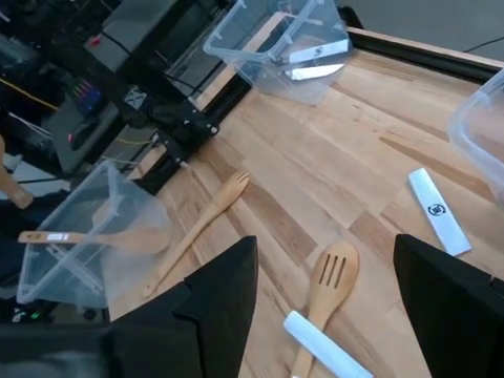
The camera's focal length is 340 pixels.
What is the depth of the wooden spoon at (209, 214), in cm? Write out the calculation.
Physical size ≈ 29.8 cm
Endpoints: (145, 287), (247, 173)
Size in pixels = √((247 - 145)² + (287 - 173)²) = 153 px
Distance from the camera = focal length · physical size / size in pixels = 340 · 29.8 / 153 = 66.2 cm
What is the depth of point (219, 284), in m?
0.072
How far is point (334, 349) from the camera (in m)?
0.396
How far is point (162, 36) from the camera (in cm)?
108.5
